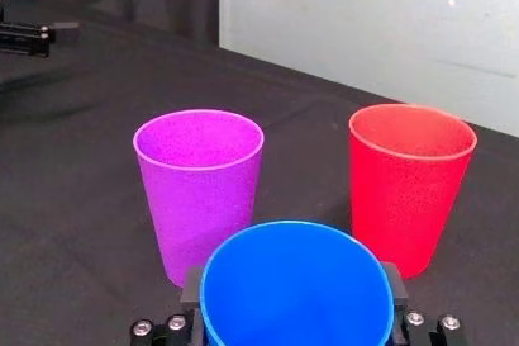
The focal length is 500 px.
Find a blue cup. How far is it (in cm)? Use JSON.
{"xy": [293, 307], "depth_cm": 18.8}
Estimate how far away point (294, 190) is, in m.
0.351
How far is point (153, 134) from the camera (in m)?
0.260
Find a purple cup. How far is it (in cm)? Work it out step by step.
Position in the image: (199, 188)
Endpoints: (148, 206), (258, 178)
Apparent size = √((258 - 148)² + (206 - 178)²) = 114 px
Real size ≈ 5.5 cm
Depth = focal length · real size / apparent size = 500 · 5.5 / 114 = 24.1 cm
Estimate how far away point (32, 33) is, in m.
0.374
